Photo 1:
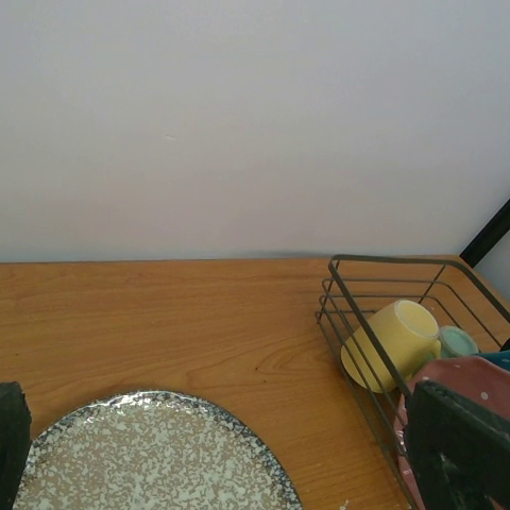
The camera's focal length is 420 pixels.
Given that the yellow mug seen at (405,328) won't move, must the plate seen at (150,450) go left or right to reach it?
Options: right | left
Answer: right
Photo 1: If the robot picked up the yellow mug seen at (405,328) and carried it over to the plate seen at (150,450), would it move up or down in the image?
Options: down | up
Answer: down
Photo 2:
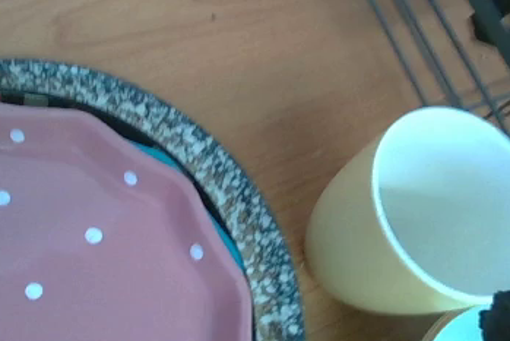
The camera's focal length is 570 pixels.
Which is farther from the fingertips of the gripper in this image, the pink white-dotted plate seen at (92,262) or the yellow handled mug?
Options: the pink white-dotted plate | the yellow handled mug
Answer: the yellow handled mug
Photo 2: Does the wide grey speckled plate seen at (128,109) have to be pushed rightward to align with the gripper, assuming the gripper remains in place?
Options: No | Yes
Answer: Yes
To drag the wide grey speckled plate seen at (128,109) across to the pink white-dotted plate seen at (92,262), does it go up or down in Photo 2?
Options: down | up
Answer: down
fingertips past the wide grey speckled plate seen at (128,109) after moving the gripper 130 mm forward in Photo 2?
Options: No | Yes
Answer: No
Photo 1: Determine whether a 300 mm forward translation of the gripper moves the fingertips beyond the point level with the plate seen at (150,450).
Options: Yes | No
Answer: Yes
